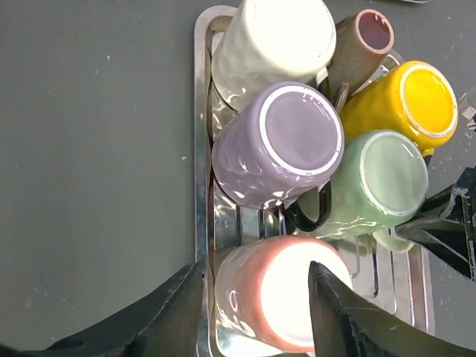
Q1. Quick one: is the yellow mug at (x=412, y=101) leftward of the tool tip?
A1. No

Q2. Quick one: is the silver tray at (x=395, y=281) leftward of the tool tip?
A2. No

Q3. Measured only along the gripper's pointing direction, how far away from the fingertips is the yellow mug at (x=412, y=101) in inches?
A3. Approximately 8.6 in

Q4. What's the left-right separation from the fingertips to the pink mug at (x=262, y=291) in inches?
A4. Right 0.2 in

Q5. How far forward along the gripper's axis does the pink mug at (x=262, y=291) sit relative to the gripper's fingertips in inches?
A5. Approximately 1.8 in

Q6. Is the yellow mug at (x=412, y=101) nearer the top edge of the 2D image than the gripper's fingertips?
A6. Yes

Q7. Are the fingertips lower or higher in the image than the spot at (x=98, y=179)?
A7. Lower

